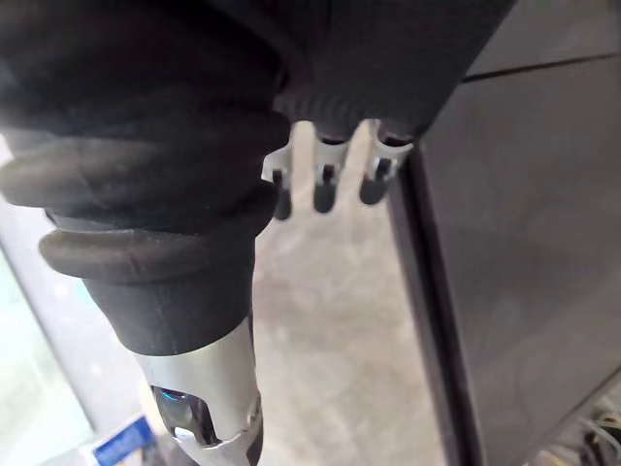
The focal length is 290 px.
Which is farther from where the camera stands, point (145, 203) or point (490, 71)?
point (490, 71)

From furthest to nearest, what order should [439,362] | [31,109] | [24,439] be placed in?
[24,439] > [439,362] > [31,109]

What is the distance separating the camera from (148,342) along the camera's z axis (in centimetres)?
6.8

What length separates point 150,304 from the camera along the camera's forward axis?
0.062 m

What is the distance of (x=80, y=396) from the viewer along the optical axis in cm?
59.0

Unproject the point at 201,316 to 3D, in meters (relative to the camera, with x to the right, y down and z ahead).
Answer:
(-0.024, 0.017, 0.068)

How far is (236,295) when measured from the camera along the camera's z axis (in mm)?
72

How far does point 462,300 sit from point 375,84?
31.1 centimetres

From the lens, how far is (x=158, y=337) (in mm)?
67

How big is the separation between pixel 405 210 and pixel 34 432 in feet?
2.622

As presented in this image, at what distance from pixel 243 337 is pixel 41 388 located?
0.742m

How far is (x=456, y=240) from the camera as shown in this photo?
1.014ft

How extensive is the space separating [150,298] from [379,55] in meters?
0.068

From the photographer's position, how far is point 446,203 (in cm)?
30.2

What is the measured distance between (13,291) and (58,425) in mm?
284

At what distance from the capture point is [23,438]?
1.816 ft

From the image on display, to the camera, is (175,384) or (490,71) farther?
(490,71)

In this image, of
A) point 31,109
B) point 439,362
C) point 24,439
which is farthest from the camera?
point 24,439

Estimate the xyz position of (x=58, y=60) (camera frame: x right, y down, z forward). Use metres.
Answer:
(-0.028, -0.021, 0.033)

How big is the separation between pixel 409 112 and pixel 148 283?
0.079 meters

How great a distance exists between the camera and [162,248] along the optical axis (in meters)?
0.055

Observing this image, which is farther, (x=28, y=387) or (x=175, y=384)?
(x=28, y=387)

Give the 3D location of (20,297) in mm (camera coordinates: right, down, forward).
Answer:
(-536, 100, 548)
